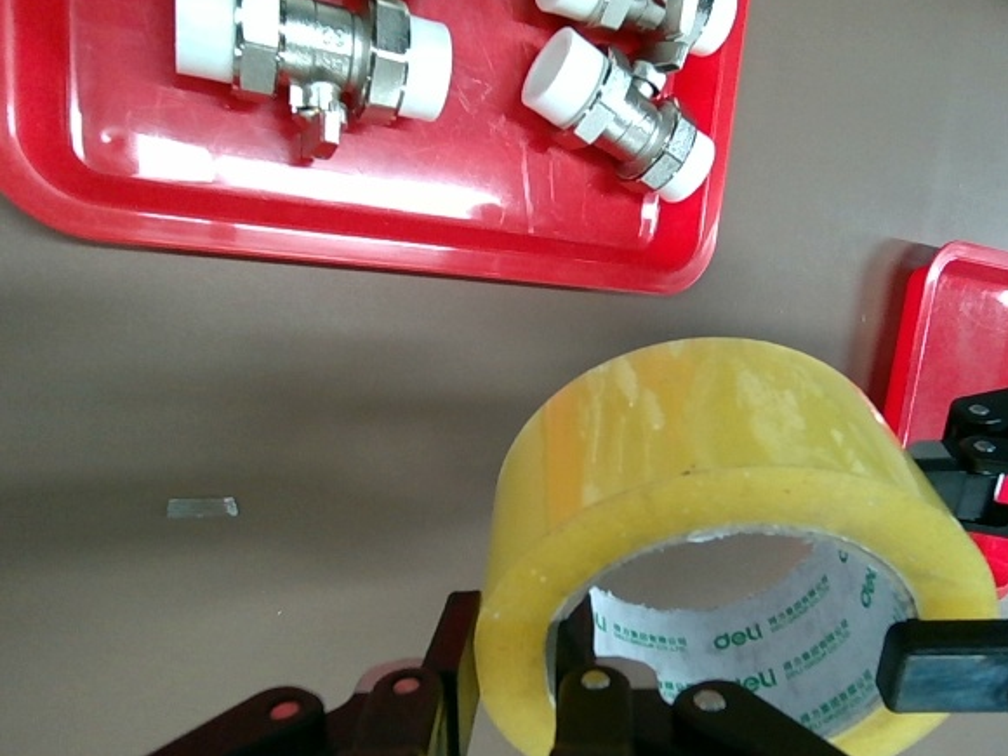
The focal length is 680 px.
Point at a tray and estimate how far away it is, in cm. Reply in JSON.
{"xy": [129, 152], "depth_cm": 26.7}
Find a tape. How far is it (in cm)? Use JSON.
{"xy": [692, 438], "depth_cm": 12.5}
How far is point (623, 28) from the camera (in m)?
0.347
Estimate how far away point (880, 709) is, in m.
0.154
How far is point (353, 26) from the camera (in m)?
0.261
